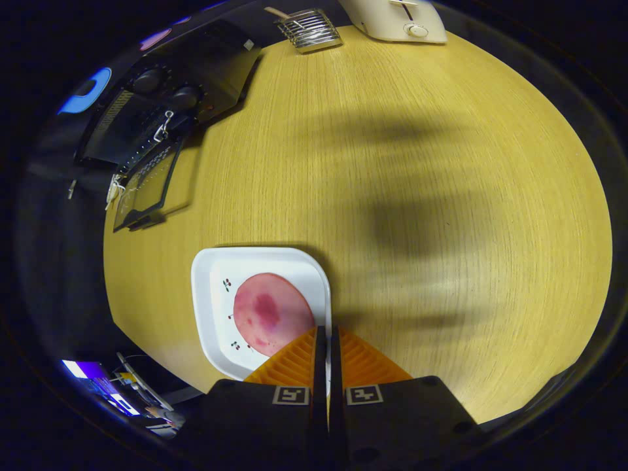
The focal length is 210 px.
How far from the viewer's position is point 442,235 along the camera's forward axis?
0.13 metres

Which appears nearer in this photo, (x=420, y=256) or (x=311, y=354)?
(x=311, y=354)

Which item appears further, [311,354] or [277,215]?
[277,215]

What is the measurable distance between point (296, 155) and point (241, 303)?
160mm

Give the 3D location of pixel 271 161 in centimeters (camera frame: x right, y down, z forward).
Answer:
(-4.1, -7.9, 18.7)

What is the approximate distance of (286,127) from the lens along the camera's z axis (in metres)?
0.18

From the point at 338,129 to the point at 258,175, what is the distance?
0.09m

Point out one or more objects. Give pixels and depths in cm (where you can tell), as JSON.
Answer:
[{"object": "wooden table", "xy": [429, 196], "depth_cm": 13.6}, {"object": "oven", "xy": [167, 124]}, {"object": "rack", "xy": [308, 29]}]

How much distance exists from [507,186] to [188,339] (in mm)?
416

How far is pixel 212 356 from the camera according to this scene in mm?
186

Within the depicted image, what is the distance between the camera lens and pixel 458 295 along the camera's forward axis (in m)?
0.12

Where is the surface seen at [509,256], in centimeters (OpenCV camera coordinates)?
(14.5, 1.6, 10.9)

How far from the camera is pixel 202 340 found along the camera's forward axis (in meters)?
0.19

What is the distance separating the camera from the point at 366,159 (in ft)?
0.51

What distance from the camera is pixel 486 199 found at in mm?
119

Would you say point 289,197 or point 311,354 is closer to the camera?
point 311,354

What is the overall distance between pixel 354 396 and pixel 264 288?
0.13m

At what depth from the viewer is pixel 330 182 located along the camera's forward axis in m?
0.17
